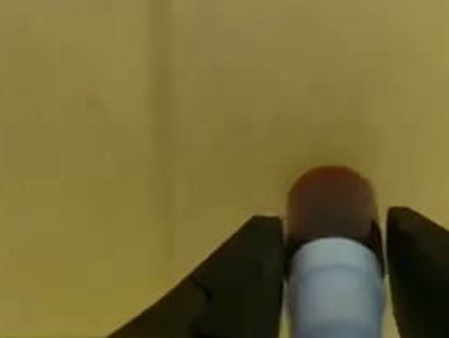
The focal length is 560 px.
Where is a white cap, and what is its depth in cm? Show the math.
Pixel: (335, 282)
Edges: (292, 324), (381, 324)
Size in pixels = 381 − 292 = 89 px
Real size ≈ 1.4 cm
Depth = focal length × real size / size in pixels = 560 × 1.4 / 89 = 8.8 cm
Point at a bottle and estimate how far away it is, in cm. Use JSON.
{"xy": [335, 232], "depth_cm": 9.7}
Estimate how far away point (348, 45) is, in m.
0.109
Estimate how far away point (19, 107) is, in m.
0.102
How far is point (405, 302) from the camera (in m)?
0.093
